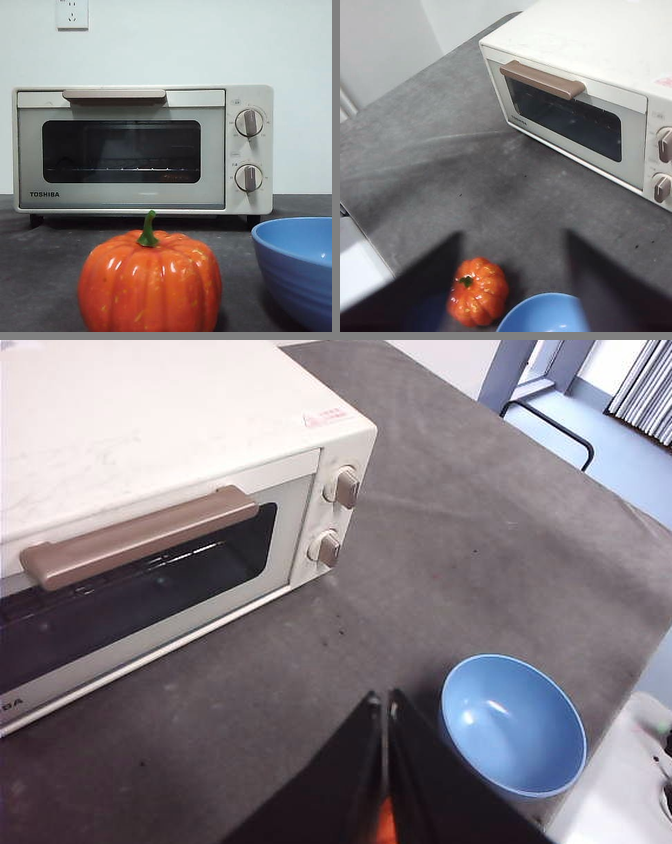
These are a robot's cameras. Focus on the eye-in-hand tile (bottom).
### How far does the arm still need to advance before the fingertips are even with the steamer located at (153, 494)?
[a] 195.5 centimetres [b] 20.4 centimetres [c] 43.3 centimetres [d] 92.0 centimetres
b

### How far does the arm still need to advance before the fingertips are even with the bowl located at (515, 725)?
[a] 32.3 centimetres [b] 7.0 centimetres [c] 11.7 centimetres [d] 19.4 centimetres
a

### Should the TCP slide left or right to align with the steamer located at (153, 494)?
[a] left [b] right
a

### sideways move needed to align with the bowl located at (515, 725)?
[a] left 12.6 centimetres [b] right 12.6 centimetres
b

